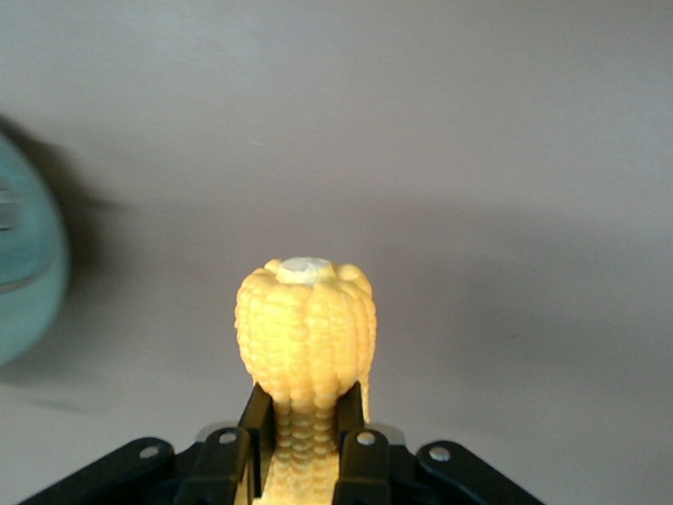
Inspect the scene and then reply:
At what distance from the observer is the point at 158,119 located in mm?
355

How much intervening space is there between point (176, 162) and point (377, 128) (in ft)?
0.56

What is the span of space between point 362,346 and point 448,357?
0.28 meters

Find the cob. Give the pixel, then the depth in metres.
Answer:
[305, 365], 0.135 metres

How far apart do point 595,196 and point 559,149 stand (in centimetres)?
5.0

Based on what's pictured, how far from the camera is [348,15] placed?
0.32 metres

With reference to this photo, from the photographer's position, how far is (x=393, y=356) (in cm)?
39.8

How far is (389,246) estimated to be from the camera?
370mm

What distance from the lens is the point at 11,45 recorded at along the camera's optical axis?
347 mm

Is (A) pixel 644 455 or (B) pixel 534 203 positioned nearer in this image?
(B) pixel 534 203

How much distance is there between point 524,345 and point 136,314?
0.36m

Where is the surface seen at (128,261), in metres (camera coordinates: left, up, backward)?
(0.190, -0.008, -0.395)

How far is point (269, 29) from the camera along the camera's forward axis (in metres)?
0.33

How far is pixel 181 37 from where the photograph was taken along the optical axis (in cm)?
33.5

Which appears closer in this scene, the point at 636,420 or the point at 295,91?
the point at 295,91

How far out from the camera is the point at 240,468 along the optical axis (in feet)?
0.35

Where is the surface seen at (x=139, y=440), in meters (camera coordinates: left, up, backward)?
(0.052, -0.049, -0.113)

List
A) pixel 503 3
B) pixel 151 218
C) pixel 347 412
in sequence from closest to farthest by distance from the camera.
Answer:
pixel 347 412 < pixel 503 3 < pixel 151 218
